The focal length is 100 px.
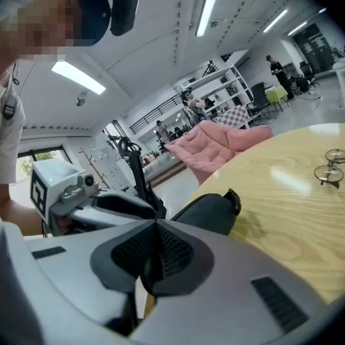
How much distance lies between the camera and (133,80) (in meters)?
2.099

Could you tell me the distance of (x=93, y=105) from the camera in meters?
1.943

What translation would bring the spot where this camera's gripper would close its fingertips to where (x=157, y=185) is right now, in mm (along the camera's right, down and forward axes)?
(-412, 349, 2910)

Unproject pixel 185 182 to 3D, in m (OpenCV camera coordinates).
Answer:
(0.292, 0.216, 2.242)

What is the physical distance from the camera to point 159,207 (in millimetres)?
945

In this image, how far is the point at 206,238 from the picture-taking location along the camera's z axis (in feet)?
0.223

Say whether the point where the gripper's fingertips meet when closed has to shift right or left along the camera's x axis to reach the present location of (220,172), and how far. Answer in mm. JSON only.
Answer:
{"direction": "right", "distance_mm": 175}

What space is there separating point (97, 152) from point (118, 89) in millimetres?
1827

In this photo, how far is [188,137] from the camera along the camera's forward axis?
1023 mm

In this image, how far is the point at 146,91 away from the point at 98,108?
72.06 inches

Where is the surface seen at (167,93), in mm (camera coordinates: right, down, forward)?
(-165, -5841, 6397)

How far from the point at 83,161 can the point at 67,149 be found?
23.22 inches

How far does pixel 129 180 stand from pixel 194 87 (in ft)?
12.096

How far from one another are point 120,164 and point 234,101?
6.047m

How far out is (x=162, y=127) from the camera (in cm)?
442.7

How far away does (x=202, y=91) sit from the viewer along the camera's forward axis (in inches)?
150.23

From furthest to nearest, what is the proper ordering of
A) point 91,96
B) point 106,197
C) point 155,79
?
point 155,79 > point 91,96 > point 106,197

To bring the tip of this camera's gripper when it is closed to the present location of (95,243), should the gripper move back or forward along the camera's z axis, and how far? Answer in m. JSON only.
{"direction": "back", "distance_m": 0.056}

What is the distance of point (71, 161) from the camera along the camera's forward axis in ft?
6.497

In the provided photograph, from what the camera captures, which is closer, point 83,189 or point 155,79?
point 83,189

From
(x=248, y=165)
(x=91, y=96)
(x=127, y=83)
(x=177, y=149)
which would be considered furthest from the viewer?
(x=127, y=83)

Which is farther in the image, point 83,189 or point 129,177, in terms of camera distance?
point 129,177

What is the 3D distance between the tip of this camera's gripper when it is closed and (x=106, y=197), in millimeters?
106

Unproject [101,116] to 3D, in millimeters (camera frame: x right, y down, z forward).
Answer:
(-2380, -1946, 2701)

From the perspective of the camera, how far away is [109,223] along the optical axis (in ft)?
0.335

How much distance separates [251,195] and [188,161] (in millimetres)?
620

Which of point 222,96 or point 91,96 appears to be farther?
point 222,96
